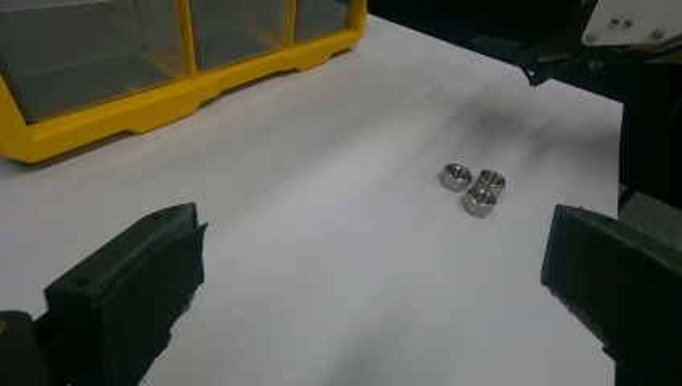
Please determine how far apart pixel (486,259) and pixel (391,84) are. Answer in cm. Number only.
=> 24.9
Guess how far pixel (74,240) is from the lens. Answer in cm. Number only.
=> 18.9
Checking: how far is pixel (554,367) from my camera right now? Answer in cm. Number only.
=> 18.3
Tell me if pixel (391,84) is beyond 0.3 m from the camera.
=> yes
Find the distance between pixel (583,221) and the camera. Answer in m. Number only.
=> 0.078
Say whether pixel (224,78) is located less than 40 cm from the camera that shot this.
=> yes
